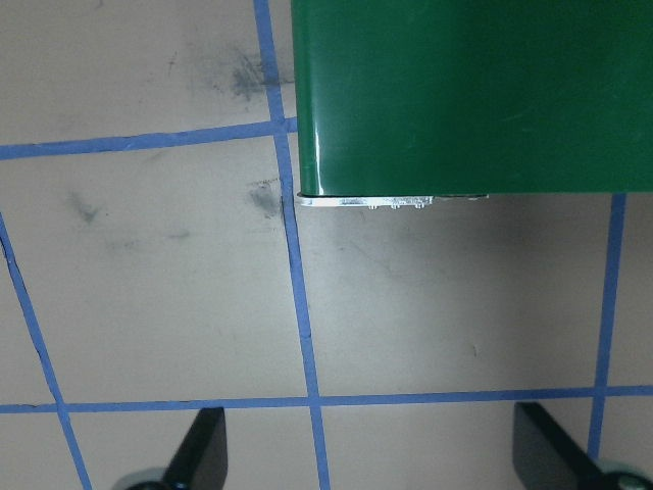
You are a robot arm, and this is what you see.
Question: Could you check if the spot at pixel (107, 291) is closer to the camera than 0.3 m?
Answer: No.

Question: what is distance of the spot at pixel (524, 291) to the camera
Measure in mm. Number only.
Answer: 370

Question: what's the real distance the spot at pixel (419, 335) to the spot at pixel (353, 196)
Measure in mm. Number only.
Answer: 161

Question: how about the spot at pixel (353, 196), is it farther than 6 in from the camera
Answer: Yes.

